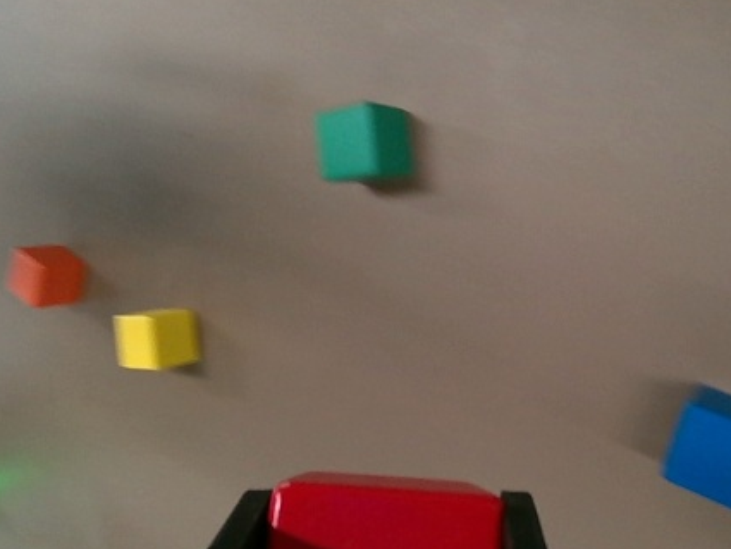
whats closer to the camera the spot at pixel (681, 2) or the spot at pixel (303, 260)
spot at pixel (681, 2)
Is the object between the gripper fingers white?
No, the object between the gripper fingers is red.
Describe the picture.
Green, yellow, orange-red and blue blocks lie scattered on a plain greyish-brown surface, with a red object between black gripper fingers at the bottom edge.
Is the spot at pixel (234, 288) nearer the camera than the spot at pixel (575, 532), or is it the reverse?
spot at pixel (575, 532)
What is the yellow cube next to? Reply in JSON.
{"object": "yellow cube", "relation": "next to", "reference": "orange-red cube"}
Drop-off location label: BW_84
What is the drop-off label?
BW_84
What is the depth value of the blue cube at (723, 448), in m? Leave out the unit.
0.344
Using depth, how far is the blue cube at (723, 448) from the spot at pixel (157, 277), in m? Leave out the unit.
0.535
